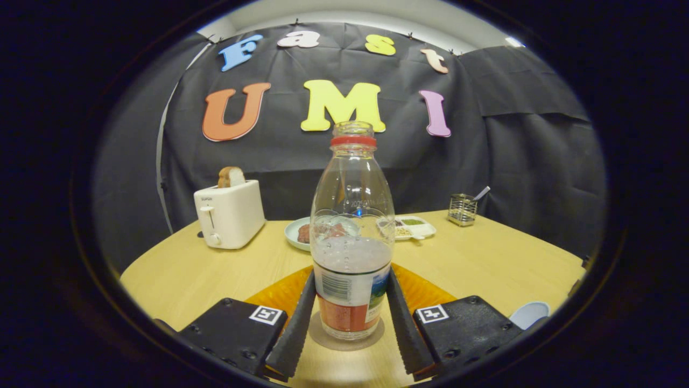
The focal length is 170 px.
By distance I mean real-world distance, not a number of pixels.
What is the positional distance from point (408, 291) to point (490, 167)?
1109mm

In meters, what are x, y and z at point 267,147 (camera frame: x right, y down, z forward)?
(-0.315, -0.216, 0.592)

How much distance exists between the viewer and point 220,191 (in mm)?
321

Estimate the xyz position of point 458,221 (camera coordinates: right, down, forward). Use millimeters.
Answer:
(365, 96, 491)

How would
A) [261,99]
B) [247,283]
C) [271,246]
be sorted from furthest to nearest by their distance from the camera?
[261,99] > [271,246] > [247,283]

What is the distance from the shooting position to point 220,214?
12.57 inches

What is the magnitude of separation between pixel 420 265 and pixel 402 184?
0.492 m

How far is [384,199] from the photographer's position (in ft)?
0.352

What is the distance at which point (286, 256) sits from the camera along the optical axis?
334 mm

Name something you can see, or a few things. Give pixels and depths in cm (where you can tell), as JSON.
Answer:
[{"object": "coaster", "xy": [371, 338]}, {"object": "divided tray", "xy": [415, 227]}, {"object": "plate", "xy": [293, 233], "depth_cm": 44.5}, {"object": "toaster", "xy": [230, 214], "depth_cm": 33.6}, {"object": "desk", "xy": [484, 258], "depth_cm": 26.5}, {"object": "wire holder", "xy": [462, 209]}]

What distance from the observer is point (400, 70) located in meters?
0.625

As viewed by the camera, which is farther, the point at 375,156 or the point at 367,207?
the point at 375,156

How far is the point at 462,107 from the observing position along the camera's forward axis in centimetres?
70.8

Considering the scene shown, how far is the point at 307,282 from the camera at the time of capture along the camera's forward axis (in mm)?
110

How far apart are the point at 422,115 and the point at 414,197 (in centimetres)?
45.4

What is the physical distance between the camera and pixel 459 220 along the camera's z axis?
0.490m

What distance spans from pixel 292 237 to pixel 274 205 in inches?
11.19

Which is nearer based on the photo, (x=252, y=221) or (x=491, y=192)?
(x=252, y=221)
